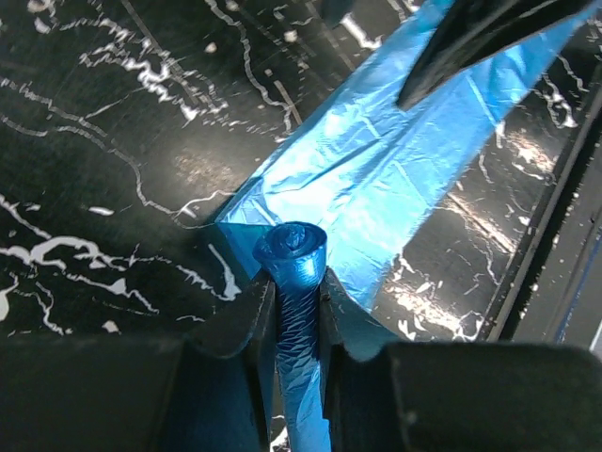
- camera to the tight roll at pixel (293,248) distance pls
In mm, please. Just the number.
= 125
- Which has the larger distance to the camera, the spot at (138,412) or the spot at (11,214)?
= spot at (11,214)
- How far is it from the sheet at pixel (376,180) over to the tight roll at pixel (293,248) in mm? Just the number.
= 142
